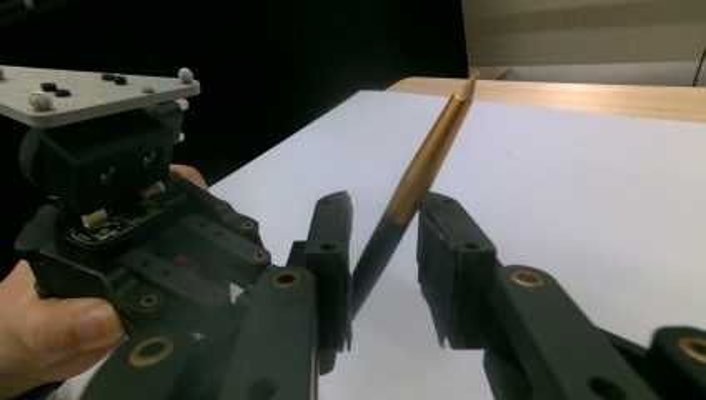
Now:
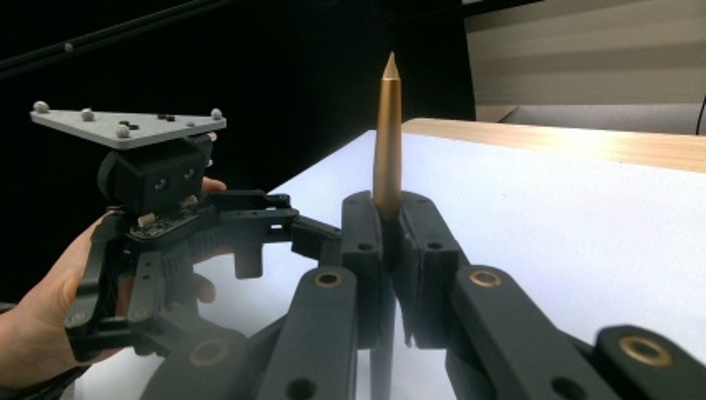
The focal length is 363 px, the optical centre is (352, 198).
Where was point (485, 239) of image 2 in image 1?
[489, 200]
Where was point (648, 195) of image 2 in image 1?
[662, 151]
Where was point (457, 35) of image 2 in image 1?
out of view
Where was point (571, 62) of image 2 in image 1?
[568, 19]
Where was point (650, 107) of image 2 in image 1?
[645, 66]
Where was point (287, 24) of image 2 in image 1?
out of view
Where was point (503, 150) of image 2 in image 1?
[505, 108]
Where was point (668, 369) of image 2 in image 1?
on the gripper
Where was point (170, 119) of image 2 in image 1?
moved
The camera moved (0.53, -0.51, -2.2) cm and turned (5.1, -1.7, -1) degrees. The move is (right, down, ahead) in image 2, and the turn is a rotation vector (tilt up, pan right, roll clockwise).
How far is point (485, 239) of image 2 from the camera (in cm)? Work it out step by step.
In image 1: (489, 200)
Lens distortion: small
Corrected for the turn = (489, 200) rotated by (-5.1, 1.7, 1) degrees = (502, 235)
Parallax in x = 502 - 485 = 17 px
Pixels from centre = 502 - 352 = 150 px
Depth = (focal length · move right - pixels from centre · move ahead) / parallax = (363 · 0.53 - 150 · (-2.2)) / 17 = (192.39 - (-330)) / 17 = 522.39 / 17 = 30.7 cm
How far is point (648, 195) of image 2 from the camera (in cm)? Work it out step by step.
In image 1: (662, 151)
Lens distortion: small
Corrected for the turn = (662, 151) rotated by (-5.1, 1.7, 1) degrees = (679, 188)
Parallax in x = 679 - 648 = 31 px
Pixels from centre = 679 - 352 = 327 px
Depth = (focal length · move right - pixels from centre · move ahead) / parallax = (363 · 0.53 - 327 · (-2.2)) / 31 = (192.39 - (-719.4)) / 31 = 911.79 / 31 = 29.4 cm
